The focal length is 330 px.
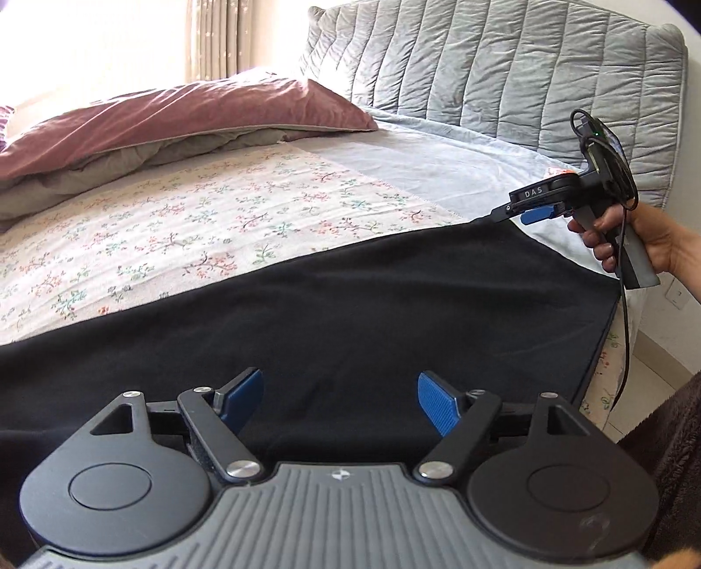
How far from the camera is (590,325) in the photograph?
0.222 m

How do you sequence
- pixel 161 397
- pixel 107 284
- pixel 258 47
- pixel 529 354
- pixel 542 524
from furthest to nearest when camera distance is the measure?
pixel 258 47
pixel 107 284
pixel 529 354
pixel 161 397
pixel 542 524

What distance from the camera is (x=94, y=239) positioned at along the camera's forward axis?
0.337 meters

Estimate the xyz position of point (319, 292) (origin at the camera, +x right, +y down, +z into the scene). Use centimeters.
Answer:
(-1.6, -0.3, 25.4)

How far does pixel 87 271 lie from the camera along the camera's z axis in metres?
0.277

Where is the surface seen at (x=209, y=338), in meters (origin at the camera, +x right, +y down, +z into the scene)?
(-0.086, 0.028, 0.202)

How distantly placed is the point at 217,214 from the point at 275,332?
9.89 inches

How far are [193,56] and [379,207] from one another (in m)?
2.277

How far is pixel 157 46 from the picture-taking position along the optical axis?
1561 mm

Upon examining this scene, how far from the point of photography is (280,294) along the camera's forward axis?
24.6 centimetres

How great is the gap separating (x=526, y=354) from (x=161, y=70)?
267.9cm

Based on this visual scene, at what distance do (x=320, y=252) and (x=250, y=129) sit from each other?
23.25 inches

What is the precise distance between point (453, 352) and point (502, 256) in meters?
0.180

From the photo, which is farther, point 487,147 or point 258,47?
point 258,47

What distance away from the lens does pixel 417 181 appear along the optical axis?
0.557 metres

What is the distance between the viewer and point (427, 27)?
846 millimetres

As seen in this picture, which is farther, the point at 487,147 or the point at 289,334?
the point at 487,147

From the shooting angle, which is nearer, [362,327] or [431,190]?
[362,327]

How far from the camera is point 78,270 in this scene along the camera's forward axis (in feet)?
0.915

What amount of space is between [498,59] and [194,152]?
911mm

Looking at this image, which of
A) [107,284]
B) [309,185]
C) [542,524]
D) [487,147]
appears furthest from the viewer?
[487,147]

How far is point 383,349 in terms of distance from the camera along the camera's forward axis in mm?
210

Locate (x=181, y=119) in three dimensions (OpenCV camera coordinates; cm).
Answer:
(-35.9, -39.9, 59.5)
